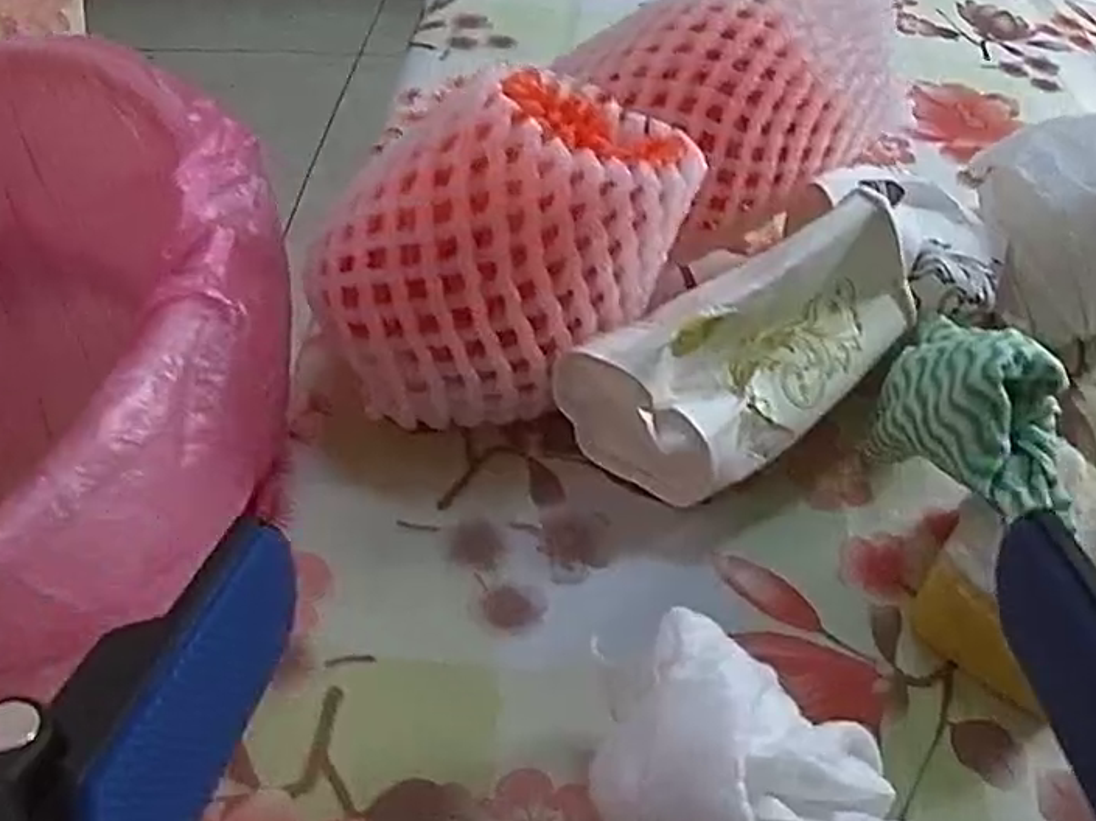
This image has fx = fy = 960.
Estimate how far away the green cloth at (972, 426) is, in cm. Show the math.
True size: about 3.7 cm
Edges: (959, 481), (997, 329)
Size in pixels = sqrt((997 - 959)^2 + (481 - 329)^2) = 157 px
Distance = focal length * true size / size in pixels = 960 * 3.7 / 157 = 22.6 cm
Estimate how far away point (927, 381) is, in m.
0.23
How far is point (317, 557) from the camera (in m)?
0.22
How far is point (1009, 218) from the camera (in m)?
0.30
